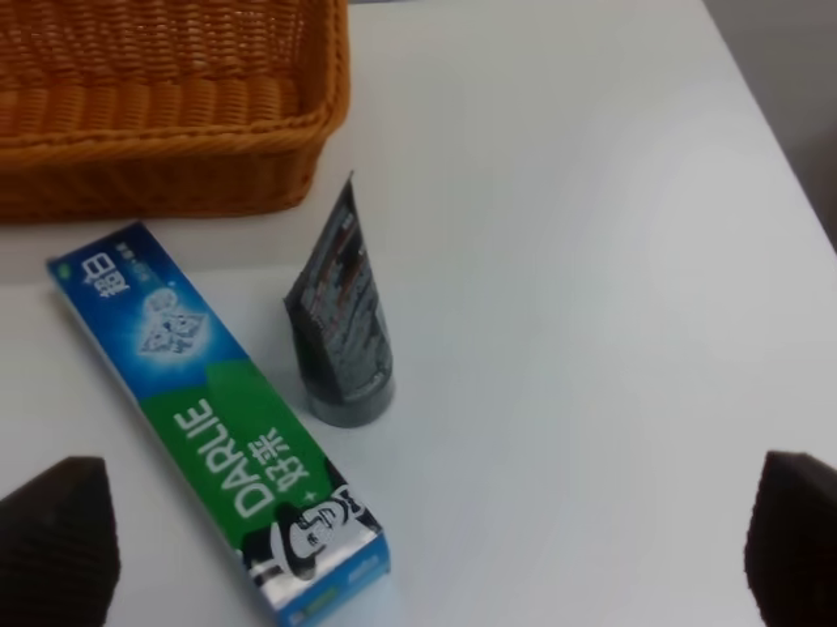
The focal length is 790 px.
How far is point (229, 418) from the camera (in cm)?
37.4
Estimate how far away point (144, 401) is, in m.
0.380
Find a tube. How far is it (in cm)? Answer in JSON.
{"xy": [339, 328], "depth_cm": 35.0}
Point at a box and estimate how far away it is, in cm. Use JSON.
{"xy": [217, 413], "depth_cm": 37.6}
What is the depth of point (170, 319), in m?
0.409
